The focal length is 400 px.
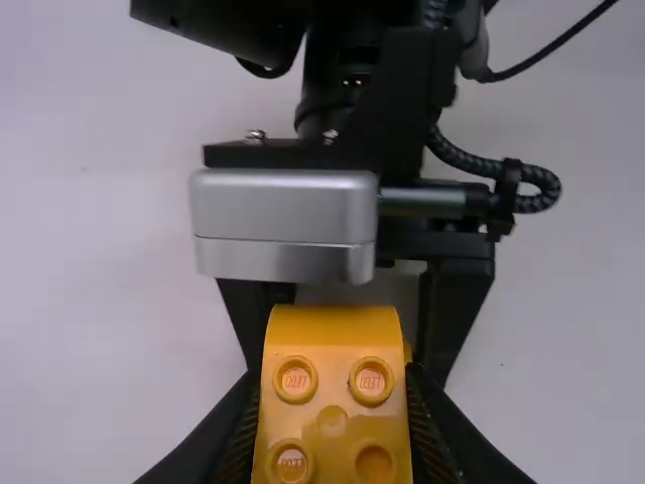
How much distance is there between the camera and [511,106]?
26.1cm

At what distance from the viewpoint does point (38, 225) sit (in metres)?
0.254

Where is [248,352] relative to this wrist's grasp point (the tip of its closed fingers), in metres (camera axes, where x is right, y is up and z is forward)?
(-0.034, -0.008, 0.063)

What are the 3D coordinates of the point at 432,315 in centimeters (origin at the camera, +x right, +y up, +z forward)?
(3.6, -2.5, 14.1)

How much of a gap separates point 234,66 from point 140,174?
121mm

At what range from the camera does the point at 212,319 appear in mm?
207

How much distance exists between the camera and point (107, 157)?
279mm

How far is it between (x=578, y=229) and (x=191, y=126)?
0.848 feet

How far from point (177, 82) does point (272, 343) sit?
0.292 m

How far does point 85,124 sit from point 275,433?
31.1 centimetres

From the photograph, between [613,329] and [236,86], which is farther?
[236,86]

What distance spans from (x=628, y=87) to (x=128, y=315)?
343 mm

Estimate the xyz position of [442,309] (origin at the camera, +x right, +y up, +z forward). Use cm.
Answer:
(4.0, -2.3, 14.0)

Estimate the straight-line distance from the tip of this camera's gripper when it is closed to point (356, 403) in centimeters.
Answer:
1.2

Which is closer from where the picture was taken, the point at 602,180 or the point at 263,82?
the point at 602,180

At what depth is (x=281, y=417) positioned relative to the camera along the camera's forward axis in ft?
0.272

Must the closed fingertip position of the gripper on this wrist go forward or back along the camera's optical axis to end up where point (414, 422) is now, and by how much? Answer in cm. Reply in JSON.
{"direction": "back", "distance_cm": 1.9}

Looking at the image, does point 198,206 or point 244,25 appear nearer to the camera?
point 198,206

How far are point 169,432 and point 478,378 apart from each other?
0.473ft

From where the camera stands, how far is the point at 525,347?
183 mm

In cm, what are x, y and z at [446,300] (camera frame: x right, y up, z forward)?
(4.1, -1.9, 13.9)

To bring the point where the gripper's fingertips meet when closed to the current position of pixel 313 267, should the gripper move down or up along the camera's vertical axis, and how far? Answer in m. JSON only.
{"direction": "up", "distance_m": 0.030}

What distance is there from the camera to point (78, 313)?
218mm

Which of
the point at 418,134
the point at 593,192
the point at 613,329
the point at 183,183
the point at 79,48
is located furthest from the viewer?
the point at 79,48

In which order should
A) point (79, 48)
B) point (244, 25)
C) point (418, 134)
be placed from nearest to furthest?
point (418, 134) < point (244, 25) < point (79, 48)

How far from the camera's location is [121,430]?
0.602ft

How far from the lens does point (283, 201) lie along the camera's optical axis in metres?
0.082
